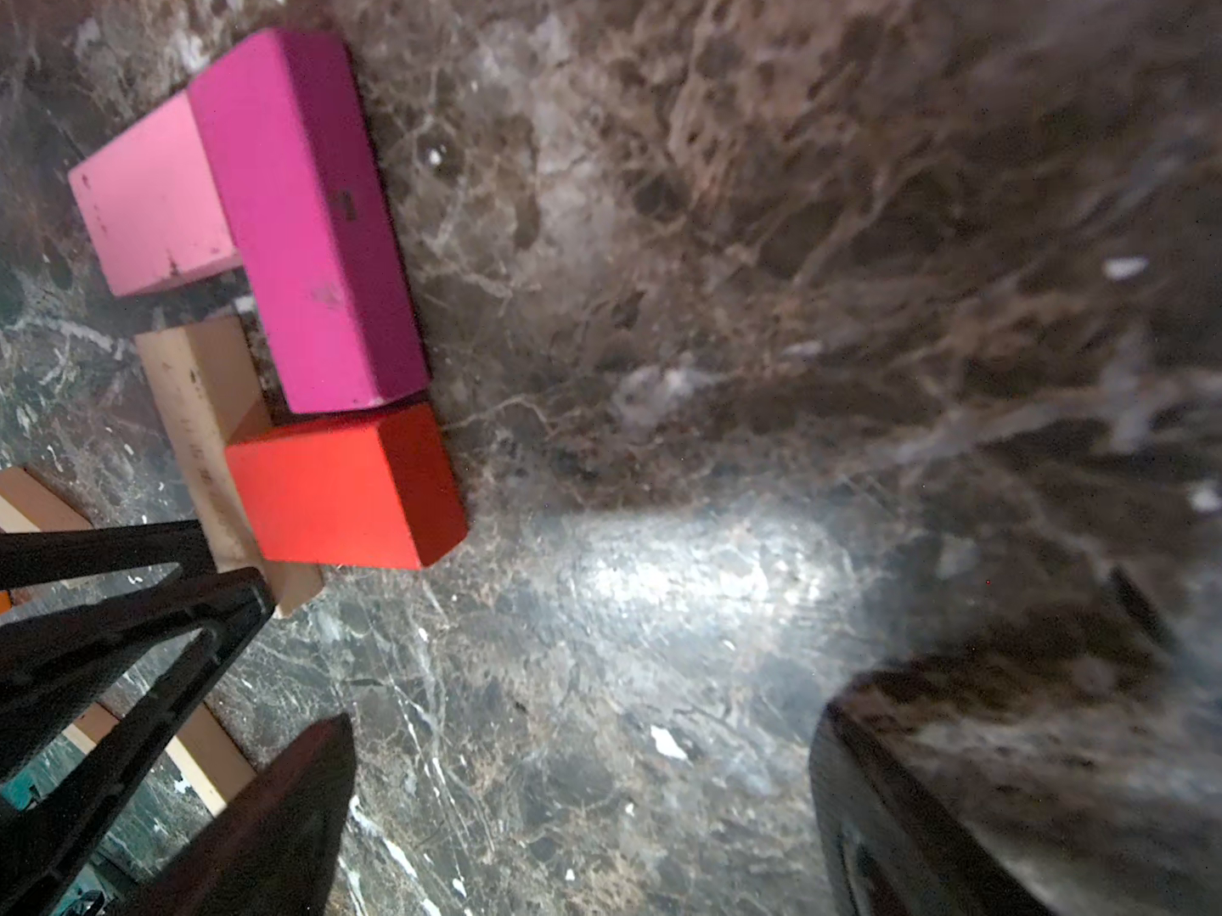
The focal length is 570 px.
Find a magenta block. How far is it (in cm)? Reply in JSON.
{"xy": [275, 97], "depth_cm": 9.5}
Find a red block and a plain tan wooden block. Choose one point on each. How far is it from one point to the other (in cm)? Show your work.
Red block: at (349, 493), depth ≈ 11.8 cm
Plain tan wooden block: at (196, 358), depth ≈ 13.7 cm
Difference in the image plane ≈ 5.3 cm
Depth difference = 13.7 - 11.8 = 1.9 cm
Straight-line distance = √(difference in the image plane² + depth difference²) = √(5.3² + 1.9²) = 5.6 cm
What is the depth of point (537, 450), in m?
0.109
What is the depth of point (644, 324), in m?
0.090
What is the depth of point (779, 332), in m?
0.080
